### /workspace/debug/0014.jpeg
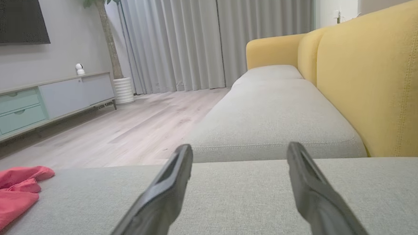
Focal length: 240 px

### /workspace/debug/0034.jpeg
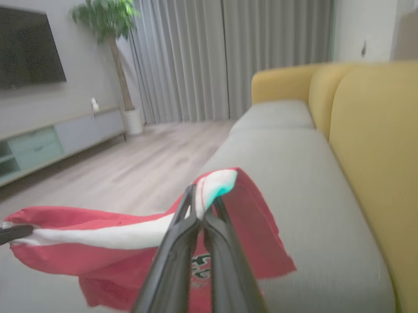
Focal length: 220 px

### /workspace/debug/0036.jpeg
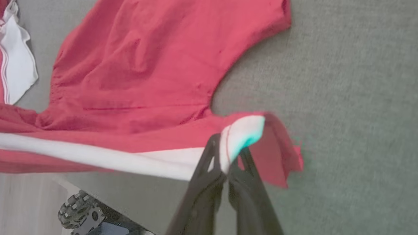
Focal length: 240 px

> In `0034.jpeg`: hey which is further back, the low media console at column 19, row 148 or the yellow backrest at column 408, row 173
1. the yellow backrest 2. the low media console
2. the low media console
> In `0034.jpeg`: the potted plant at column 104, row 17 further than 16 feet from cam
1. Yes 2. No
2. No
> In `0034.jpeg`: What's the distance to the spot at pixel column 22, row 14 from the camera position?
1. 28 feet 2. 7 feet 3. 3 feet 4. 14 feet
2. 7 feet
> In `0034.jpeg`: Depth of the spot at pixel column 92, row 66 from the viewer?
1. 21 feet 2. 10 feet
2. 10 feet
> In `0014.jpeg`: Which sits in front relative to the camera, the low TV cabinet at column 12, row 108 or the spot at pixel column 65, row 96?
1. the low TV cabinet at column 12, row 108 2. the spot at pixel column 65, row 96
1. the low TV cabinet at column 12, row 108
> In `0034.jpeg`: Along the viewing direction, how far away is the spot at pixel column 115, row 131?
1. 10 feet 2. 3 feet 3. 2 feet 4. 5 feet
1. 10 feet
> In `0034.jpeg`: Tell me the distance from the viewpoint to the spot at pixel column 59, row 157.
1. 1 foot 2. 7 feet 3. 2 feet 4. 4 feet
2. 7 feet
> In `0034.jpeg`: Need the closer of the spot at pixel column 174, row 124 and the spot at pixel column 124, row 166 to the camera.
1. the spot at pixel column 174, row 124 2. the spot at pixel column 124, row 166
2. the spot at pixel column 124, row 166
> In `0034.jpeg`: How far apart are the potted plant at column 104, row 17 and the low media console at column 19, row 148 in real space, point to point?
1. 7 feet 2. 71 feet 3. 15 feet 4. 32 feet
1. 7 feet
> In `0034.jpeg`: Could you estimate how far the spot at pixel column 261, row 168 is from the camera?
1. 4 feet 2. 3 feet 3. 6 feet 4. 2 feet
2. 3 feet
